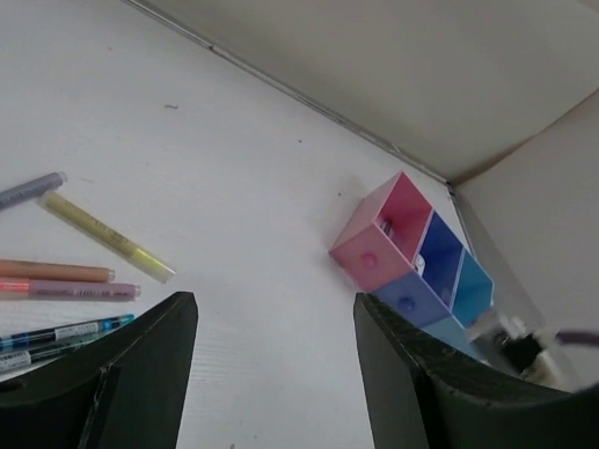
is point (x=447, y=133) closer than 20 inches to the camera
Nope
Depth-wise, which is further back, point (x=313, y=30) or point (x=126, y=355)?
Point (x=313, y=30) is deeper.
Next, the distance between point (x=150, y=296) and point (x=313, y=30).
Best guess: 18.1 inches.
